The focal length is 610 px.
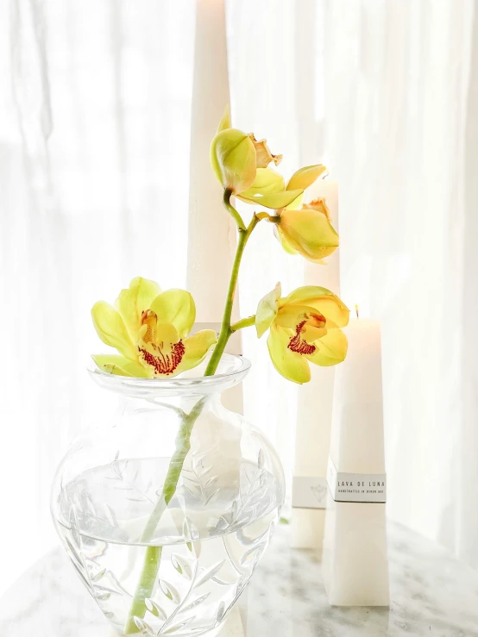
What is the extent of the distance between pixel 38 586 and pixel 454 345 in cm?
60

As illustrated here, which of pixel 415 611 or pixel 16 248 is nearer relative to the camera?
pixel 415 611

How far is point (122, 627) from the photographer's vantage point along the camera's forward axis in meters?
0.44

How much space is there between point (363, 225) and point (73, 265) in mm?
376

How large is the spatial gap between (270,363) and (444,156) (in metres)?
0.35

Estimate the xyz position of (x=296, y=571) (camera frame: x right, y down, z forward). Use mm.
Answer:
(56, 247, 597)

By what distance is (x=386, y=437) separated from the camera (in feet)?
2.90

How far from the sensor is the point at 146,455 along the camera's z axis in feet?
1.40

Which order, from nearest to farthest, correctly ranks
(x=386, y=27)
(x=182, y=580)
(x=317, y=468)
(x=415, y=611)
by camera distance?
(x=182, y=580), (x=415, y=611), (x=317, y=468), (x=386, y=27)

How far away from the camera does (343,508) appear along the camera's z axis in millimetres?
543

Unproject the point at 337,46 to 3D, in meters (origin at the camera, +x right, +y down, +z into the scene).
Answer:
(0.12, -0.34, 0.76)

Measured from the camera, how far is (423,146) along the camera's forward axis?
31.4 inches

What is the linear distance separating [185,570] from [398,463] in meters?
0.54

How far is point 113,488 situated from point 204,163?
0.29 m

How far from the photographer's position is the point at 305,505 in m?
0.63

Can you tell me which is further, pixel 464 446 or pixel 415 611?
pixel 464 446

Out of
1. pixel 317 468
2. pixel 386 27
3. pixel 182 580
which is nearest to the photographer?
pixel 182 580

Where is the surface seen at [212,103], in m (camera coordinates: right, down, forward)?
(-0.02, -0.19, 0.54)

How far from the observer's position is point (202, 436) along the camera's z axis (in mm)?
428

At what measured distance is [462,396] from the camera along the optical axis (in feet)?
2.81

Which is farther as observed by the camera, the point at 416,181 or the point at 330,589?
the point at 416,181

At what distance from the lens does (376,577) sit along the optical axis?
538 millimetres

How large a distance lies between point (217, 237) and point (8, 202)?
1.04 feet
